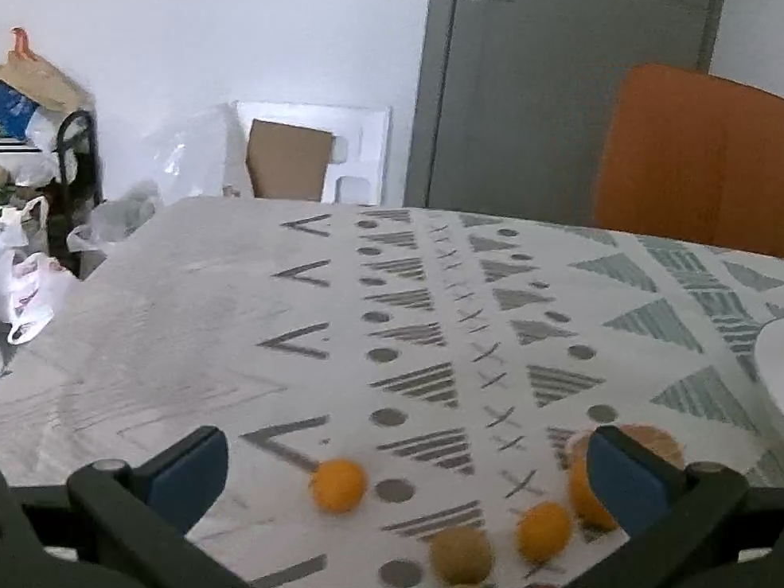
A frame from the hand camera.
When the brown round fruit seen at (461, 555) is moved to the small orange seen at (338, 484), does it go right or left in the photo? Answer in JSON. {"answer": "left"}
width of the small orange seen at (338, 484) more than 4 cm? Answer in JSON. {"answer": false}
